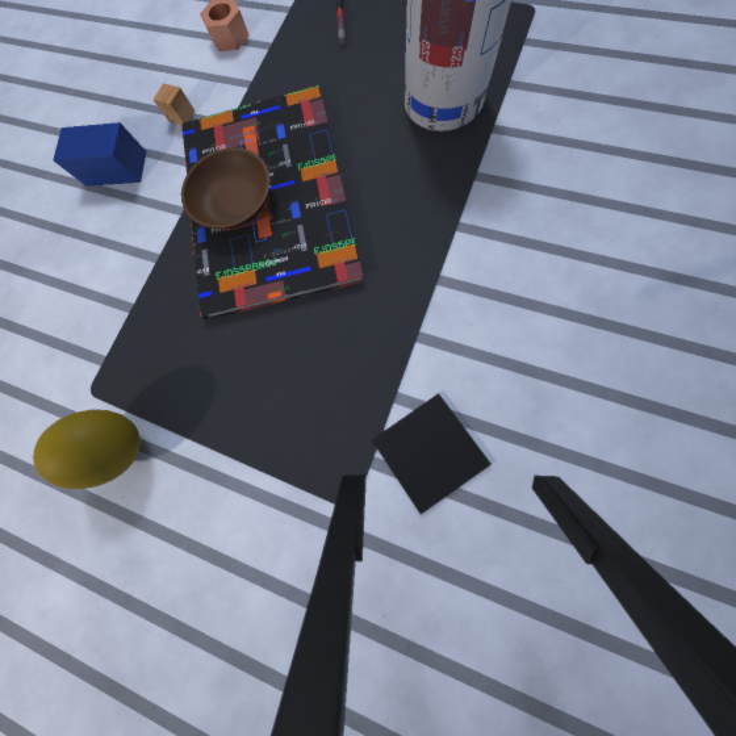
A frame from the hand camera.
- Can you tell me the distance from the gripper's fingers to the tile @ (430,454)? Answer in a sentence.
- Right now, the tile @ (430,454) is 4.3 inches from the gripper tips.
- Where does the can sit laterally compared with the fingertips? Answer in a sentence.
- The lateral offset of the can from the gripper fingertips is 1.0 inches to the right.
- In the gripper's own coordinates, how far up or down is the book from its approach axis? Answer in a sentence.
- In the eye-in-hand camera, the up/down gap between the gripper's aim and the book is 4.8 inches up.
